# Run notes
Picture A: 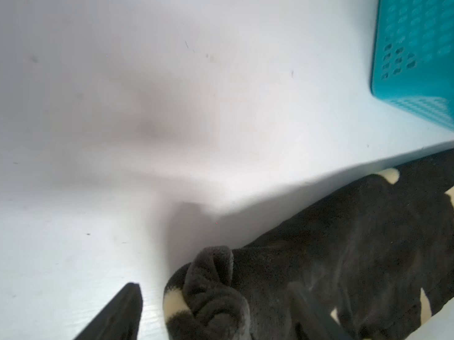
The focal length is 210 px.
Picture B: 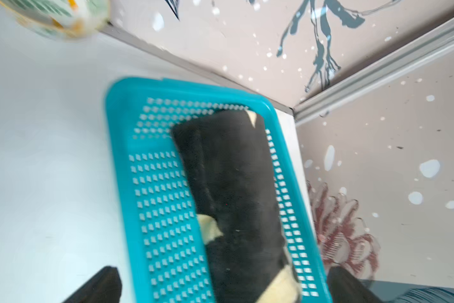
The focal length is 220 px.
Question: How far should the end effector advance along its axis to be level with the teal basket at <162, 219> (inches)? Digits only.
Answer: 7

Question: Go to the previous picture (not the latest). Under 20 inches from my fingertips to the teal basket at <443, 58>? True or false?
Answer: True.

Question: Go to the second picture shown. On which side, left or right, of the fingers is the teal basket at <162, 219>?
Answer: left

